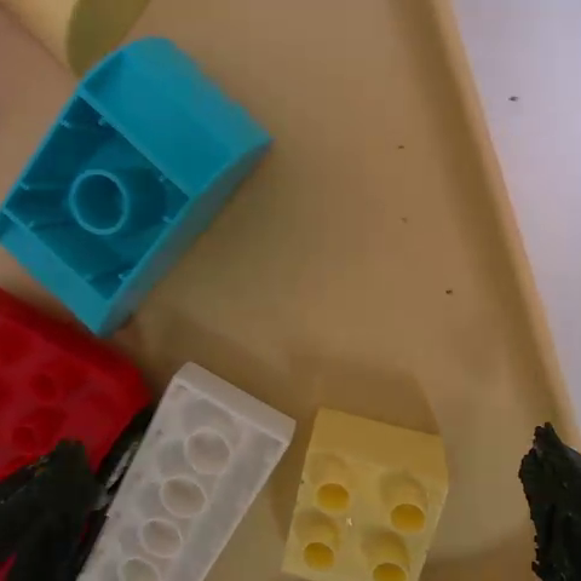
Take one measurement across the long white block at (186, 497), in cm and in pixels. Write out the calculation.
Actual size ≈ 3.1 cm
Edges: (130, 469), (238, 523)
Size in pixels = √((238 − 130)² + (523 − 469)²) = 121 px
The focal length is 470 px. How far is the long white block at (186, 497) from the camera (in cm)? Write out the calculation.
Depth = focal length × actual size / size in pixels = 470 × 3.1 / 121 = 12.0 cm
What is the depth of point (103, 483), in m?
0.12
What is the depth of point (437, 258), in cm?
11.0
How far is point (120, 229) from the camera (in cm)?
9.9
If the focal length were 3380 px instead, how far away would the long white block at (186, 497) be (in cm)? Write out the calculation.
Depth = focal length × actual size / size in pixels = 3380 × 3.1 / 121 = 86.6 cm
